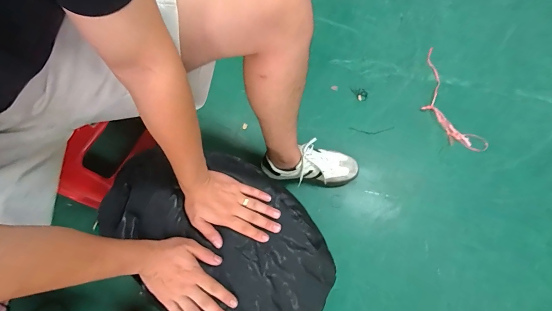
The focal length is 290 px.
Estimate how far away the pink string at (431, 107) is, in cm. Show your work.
Edges: (428, 49), (486, 149)
Physical span: about 36.7 cm
Span in the image = sqrt((486 - 428)^2 + (149 - 49)^2) = 116 px
Distance = focal length * physical span / span in the image = 290 * 36.7 / 116 = 91.8 cm
